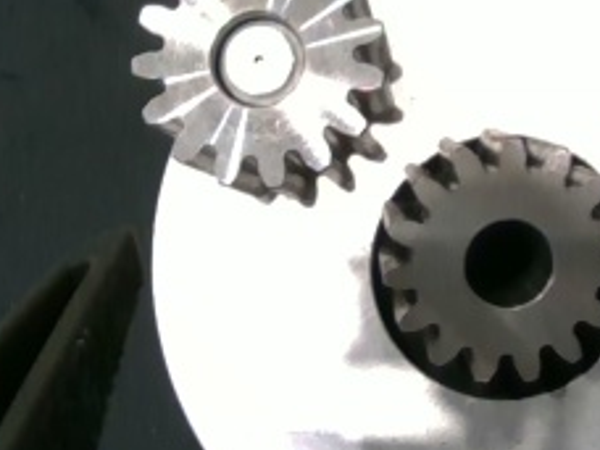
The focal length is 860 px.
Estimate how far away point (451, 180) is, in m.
0.150
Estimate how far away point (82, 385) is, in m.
0.102
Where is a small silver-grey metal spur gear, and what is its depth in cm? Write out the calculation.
Position in the image: (267, 67)
Edges: (164, 46), (385, 85)
Apparent size = √((385 - 164)² + (85 - 46)²) = 224 px
Actual size ≈ 3.7 cm
Distance from the camera = focal length · actual size / apparent size = 860 · 3.7 / 224 = 14.2 cm
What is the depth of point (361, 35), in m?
0.138
